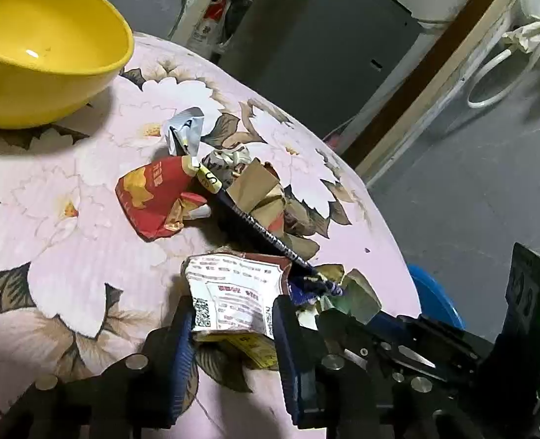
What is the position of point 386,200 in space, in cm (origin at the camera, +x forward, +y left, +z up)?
(103.7, -42.1, 6.8)

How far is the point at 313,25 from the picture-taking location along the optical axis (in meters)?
0.867

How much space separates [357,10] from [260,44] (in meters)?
0.399

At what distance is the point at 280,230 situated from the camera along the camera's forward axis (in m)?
0.182

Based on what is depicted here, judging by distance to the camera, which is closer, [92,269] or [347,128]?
[92,269]

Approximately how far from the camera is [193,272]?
12.6 centimetres

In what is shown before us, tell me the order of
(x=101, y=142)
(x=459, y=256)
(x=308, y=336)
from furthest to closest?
1. (x=459, y=256)
2. (x=101, y=142)
3. (x=308, y=336)

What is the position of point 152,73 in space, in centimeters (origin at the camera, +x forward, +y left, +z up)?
(21.1, 9.2, 12.0)

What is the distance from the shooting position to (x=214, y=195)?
15.6 centimetres

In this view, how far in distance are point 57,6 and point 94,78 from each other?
112 millimetres

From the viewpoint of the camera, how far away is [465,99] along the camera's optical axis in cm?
68.2

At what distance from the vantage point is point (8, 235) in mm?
90

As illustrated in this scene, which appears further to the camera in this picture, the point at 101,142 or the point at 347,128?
the point at 347,128

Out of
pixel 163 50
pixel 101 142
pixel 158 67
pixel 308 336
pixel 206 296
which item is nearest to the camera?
pixel 308 336

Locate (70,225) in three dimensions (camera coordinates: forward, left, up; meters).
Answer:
(0.116, 0.091, -0.002)

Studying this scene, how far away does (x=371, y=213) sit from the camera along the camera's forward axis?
1.033 feet

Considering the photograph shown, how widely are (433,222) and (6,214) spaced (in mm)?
995

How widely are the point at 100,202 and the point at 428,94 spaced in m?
0.947

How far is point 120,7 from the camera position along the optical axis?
1.394 ft

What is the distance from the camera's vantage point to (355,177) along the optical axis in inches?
14.62

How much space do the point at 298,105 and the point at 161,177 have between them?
1.095m

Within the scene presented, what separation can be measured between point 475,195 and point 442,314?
1.475 ft

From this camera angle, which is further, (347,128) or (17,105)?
(347,128)
